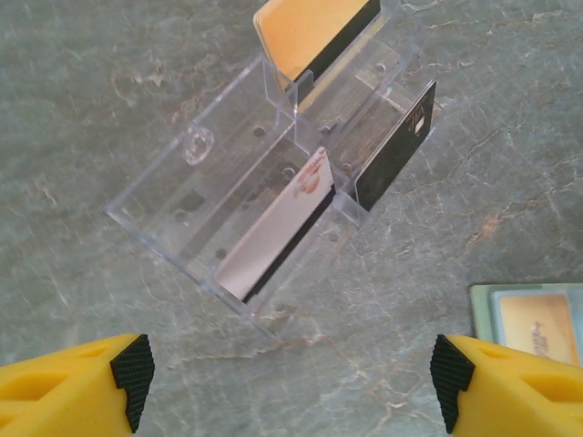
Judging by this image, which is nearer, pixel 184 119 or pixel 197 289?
pixel 197 289

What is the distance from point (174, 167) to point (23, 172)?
3.89 inches

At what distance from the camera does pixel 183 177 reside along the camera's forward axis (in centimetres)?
25.1

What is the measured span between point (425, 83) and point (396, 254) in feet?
0.48

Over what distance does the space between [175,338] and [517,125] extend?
1.031 ft

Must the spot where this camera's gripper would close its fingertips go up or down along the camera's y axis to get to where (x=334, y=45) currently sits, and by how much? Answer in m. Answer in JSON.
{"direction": "up", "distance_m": 0.129}

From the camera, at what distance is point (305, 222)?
0.703 feet

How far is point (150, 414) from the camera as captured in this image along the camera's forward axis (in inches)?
8.59

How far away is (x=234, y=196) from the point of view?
253mm

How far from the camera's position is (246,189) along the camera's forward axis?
0.26m

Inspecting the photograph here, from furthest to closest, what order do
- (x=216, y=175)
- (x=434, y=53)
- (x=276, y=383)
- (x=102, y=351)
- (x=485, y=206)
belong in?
1. (x=434, y=53)
2. (x=485, y=206)
3. (x=216, y=175)
4. (x=276, y=383)
5. (x=102, y=351)

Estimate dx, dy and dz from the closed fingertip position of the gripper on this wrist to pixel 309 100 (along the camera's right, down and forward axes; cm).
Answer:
(1.1, -10.1, 10.5)

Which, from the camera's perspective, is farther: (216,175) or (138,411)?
(216,175)

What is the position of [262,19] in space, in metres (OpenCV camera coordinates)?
(-0.011, -0.087, 0.155)

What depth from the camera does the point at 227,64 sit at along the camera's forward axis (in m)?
0.27

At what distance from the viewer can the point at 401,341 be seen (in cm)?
24.7

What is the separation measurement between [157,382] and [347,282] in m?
0.14

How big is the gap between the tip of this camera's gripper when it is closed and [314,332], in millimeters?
154

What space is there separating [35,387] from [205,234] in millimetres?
176

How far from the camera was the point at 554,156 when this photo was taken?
295mm

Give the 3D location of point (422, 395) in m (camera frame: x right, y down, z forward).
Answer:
(0.092, 0.120, 0.241)

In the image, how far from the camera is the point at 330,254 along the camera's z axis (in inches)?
9.92

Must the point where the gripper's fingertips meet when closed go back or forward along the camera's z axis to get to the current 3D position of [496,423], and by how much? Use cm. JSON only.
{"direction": "back", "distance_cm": 2.6}

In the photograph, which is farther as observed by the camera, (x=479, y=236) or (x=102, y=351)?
(x=479, y=236)

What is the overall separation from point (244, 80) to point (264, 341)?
191mm

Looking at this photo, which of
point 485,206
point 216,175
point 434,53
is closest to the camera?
point 216,175

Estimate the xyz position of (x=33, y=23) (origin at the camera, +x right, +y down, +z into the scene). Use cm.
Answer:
(-18.6, -14.4, 26.1)
